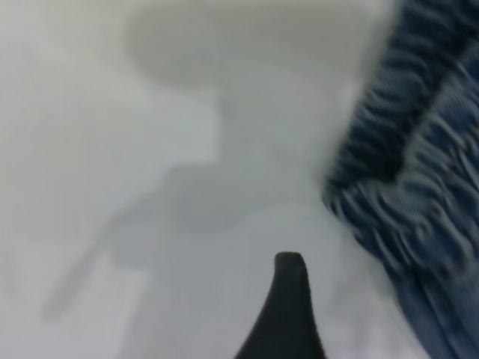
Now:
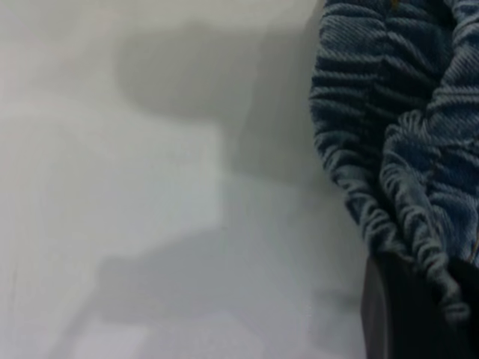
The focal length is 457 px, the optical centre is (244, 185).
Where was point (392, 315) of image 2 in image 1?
on the gripper
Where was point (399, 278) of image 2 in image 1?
on the gripper
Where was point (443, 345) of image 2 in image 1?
on the gripper
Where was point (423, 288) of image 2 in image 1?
on the gripper
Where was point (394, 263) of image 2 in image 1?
on the gripper
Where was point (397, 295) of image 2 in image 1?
on the gripper
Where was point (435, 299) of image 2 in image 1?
on the gripper
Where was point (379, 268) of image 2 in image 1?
on the gripper
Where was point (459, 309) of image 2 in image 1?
on the gripper
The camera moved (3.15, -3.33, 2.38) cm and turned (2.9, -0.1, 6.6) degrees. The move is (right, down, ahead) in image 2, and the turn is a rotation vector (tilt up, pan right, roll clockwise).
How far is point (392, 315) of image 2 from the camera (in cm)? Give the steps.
Same point in image 1: it moves with the camera, so can't triangulate
Depth by eye ≈ 9.5 cm
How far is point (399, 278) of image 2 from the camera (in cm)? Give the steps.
Same point in image 1: it moves with the camera, so can't triangulate
Depth by eye ≈ 11.1 cm
